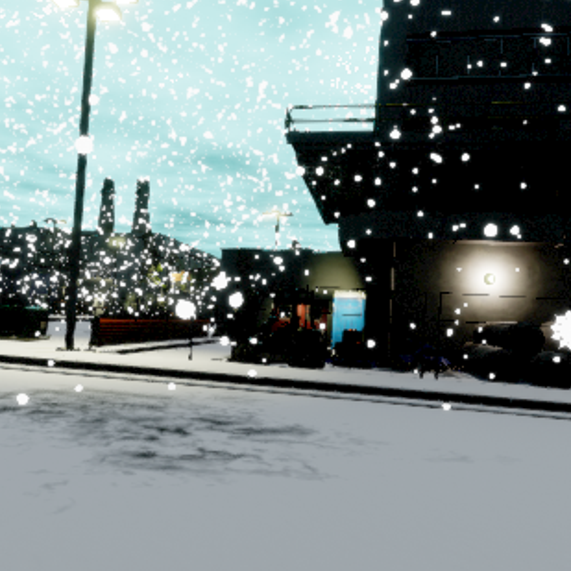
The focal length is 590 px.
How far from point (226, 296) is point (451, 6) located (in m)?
17.2

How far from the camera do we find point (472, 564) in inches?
152

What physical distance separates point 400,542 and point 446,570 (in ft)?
1.43

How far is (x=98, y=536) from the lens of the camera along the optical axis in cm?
376

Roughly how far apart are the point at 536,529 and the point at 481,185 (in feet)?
65.7

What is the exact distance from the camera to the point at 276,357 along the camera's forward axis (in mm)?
16042

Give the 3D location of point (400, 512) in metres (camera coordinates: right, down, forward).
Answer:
(0.91, 1.84, 4.81)

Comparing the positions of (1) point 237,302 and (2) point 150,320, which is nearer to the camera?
(1) point 237,302

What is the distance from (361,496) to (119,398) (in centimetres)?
570

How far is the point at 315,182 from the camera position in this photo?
2676cm

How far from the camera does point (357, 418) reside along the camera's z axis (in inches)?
374

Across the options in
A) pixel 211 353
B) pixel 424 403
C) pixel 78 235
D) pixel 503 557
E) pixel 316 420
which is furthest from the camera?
pixel 211 353

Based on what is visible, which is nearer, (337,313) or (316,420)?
(316,420)

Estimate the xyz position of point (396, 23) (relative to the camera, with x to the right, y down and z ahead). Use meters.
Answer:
(4.21, -10.18, 23.81)

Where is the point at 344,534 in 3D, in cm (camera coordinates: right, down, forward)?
(41, 178, 421)

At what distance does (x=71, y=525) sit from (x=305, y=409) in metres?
6.45

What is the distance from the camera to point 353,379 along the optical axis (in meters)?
13.1

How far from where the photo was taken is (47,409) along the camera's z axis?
820cm

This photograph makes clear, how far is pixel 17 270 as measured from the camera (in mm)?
68748

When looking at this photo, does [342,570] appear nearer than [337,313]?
Yes

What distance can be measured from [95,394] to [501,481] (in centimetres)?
667

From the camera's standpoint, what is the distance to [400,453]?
7084mm

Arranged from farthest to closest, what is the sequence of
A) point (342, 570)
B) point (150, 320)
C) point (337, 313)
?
point (337, 313) > point (150, 320) > point (342, 570)
